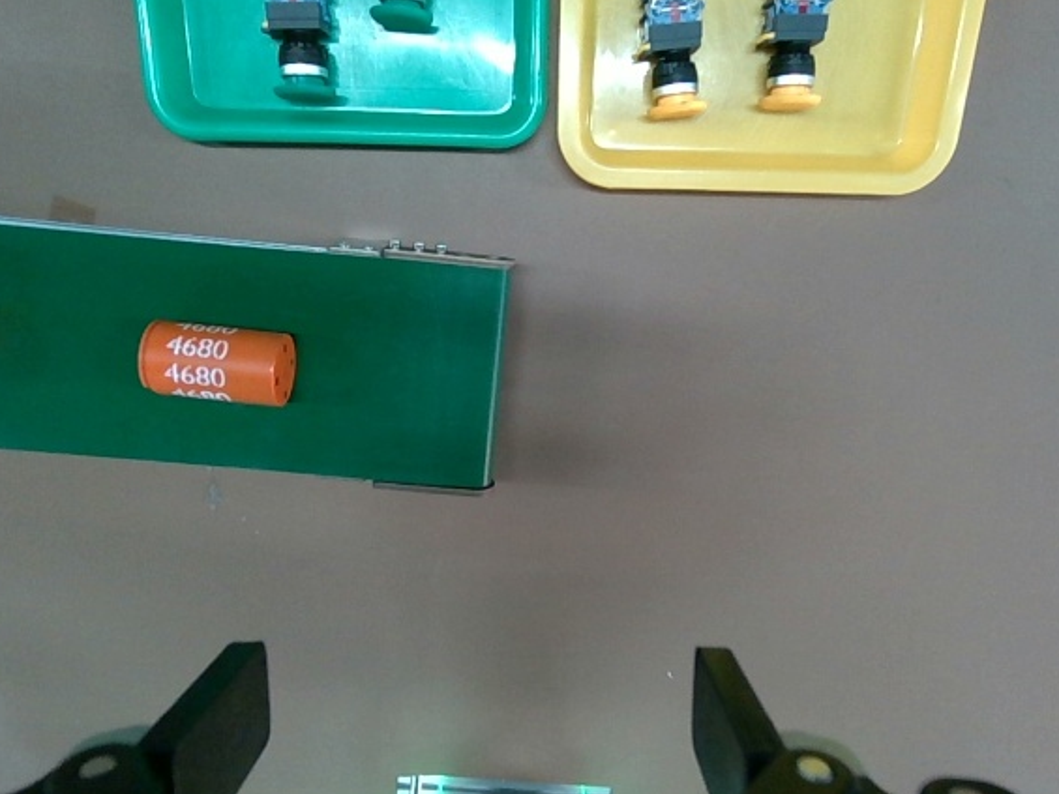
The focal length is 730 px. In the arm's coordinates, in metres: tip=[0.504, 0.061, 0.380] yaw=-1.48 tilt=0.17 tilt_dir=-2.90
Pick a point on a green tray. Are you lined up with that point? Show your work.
Green tray: at (465, 85)
Going straight down, the gripper lands at: (501, 356)
Offset right in the image ≈ -0.020 m
Offset up in the image ≈ 0.173 m
Image right, in the arm's axes = (cos(yaw), sin(yaw)) = (cos(-1.48), sin(-1.48)) = (0.091, -0.996)
Image up, in the arm's axes = (-sin(yaw), cos(yaw)) = (0.996, 0.091)
Move = offset right × image right + offset up × image up = -0.020 × (0.091, -0.996) + 0.173 × (0.996, 0.091) = (0.170, 0.036) m
Target = tip + move = (0.504, 0.061) + (0.170, 0.036) = (0.674, 0.097) m
Distance to move = √(0.170² + 0.036²) = 0.174 m
Lined up (within 0.02 m)? 0.174 ≥ 0.02, so no
